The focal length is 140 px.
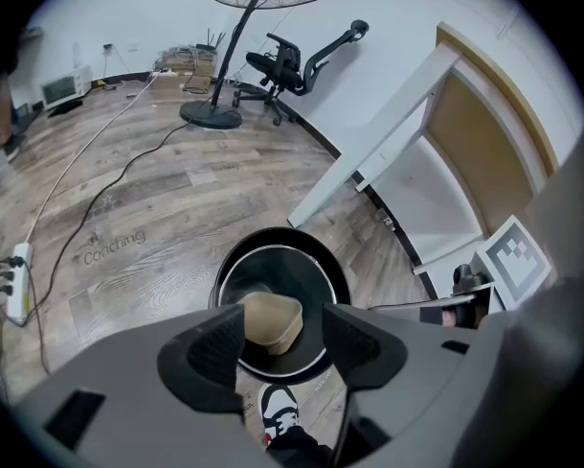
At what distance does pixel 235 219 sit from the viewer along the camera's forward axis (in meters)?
0.507

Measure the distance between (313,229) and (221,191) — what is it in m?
0.439

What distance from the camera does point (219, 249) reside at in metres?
0.426

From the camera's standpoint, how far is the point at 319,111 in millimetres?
1377

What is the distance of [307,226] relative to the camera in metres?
0.683

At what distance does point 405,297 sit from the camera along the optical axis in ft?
2.898

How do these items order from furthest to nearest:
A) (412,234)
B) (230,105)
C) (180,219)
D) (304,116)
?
(304,116) > (412,234) > (230,105) > (180,219)

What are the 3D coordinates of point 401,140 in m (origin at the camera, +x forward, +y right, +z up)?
(0.990, 0.961, 0.821)

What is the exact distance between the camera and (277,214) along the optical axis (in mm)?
619

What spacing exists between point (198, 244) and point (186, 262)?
0.067 metres

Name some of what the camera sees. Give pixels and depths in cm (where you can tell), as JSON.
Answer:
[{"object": "bin", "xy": [267, 240], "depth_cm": 23.3}, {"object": "white table leg", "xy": [365, 154], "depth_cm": 32.9}, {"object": "container", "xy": [272, 323]}, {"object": "office chair", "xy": [285, 63]}]

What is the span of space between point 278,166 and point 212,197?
0.466 metres

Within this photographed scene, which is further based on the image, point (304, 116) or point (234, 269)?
point (304, 116)

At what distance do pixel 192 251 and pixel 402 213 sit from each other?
1.600 meters

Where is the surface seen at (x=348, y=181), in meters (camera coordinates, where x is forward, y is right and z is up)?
(1.289, 0.524, 0.490)

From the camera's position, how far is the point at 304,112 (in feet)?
4.835

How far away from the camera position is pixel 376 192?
130.1 centimetres

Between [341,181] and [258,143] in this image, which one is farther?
[258,143]
